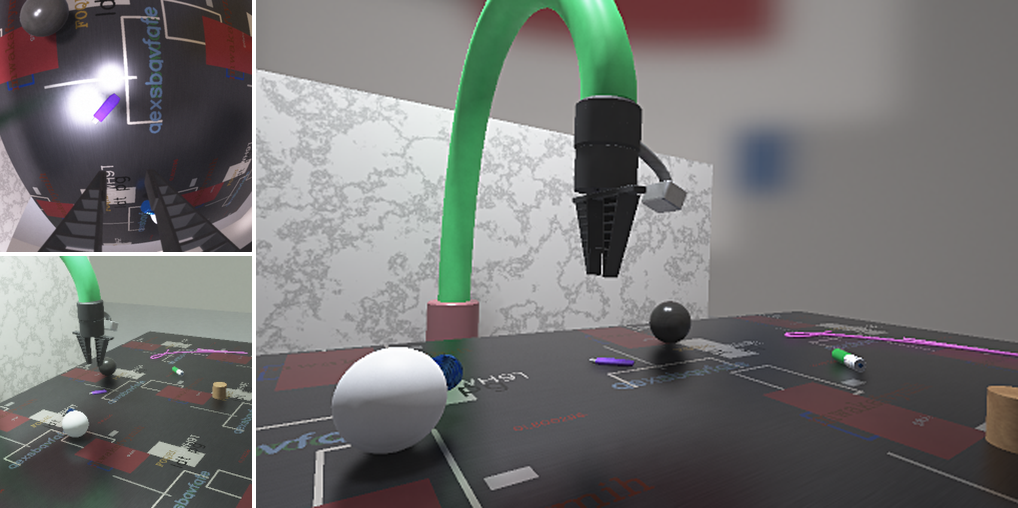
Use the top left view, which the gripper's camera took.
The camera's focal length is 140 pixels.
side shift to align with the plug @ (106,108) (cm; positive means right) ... -2
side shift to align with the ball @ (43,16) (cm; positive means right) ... -7
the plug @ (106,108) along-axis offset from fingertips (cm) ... 9
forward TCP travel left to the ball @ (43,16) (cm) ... 4
